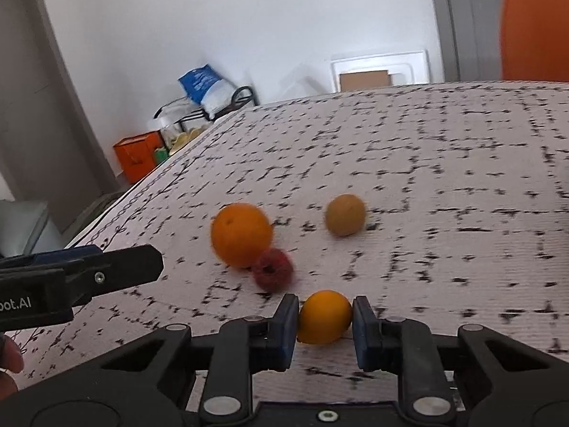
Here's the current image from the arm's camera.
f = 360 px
(1) Someone meant to say 'the left one' of the small brownish-yellow fruit seen at 345,213 and the small orange seen at 241,230, as the camera sees them, but said 'the right one' by mistake. Which did they intend, the small brownish-yellow fruit seen at 345,213 or the small orange seen at 241,230? Format: JSON
Solution: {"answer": "the small orange"}
(2) If a sideways scanning beam hits the small brownish-yellow fruit seen at 345,213 after the small orange seen at 241,230, is it travelling toward the right or left? Format: JSON
Solution: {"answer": "right"}
